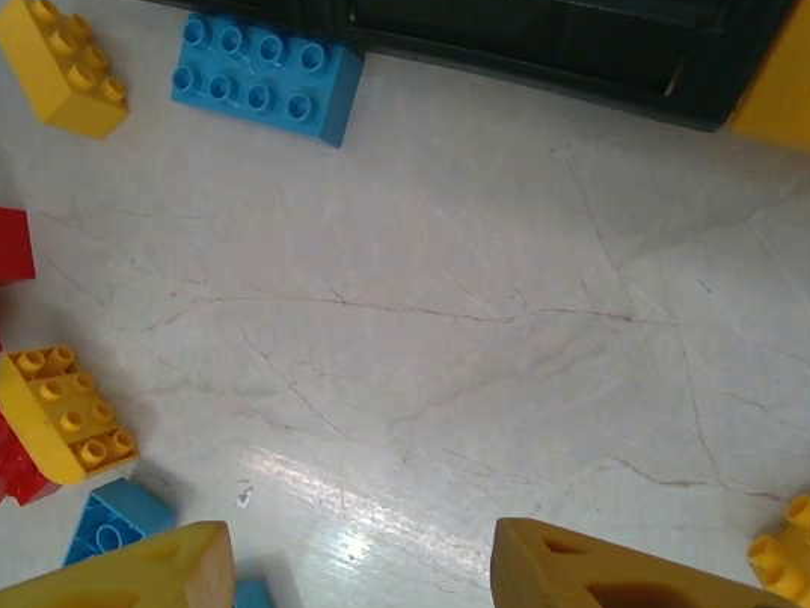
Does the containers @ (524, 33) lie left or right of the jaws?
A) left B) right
B
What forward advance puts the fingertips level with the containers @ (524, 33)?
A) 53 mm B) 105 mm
B
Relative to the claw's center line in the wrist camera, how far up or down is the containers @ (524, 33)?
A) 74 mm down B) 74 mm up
B
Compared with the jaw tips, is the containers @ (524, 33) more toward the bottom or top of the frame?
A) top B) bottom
A
